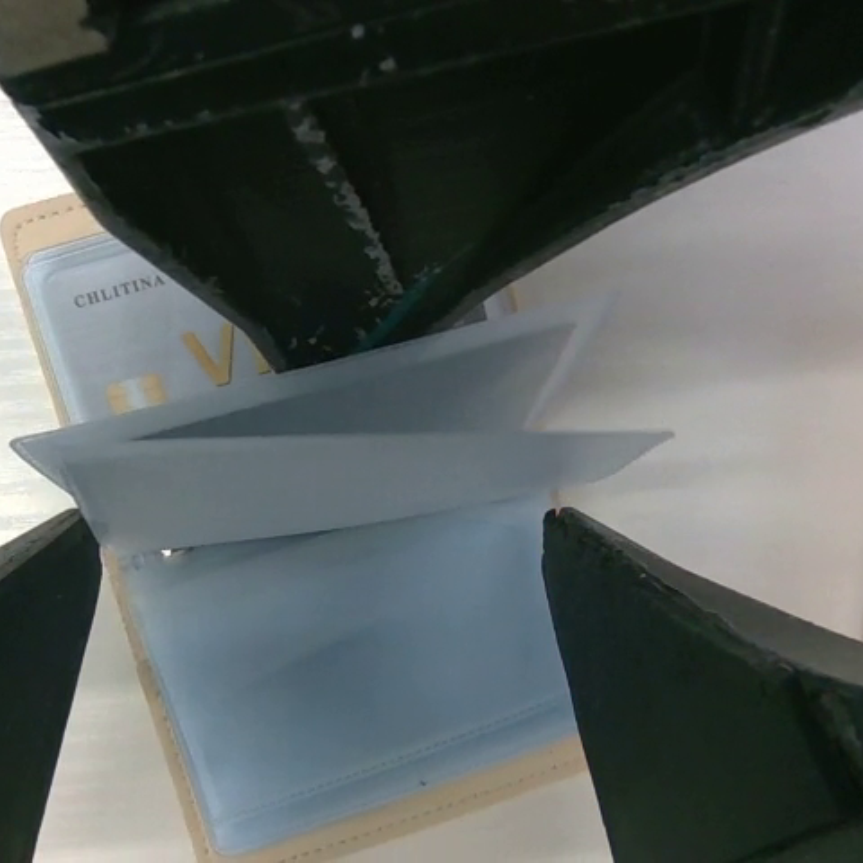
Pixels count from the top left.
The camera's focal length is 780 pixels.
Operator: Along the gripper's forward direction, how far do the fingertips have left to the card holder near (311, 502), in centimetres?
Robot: 0.6 cm
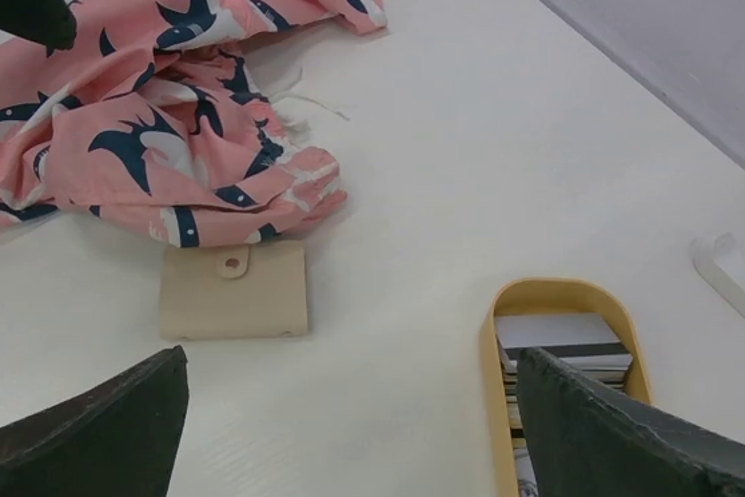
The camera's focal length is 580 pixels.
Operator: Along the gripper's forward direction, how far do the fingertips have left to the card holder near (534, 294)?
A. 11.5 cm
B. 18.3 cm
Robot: B
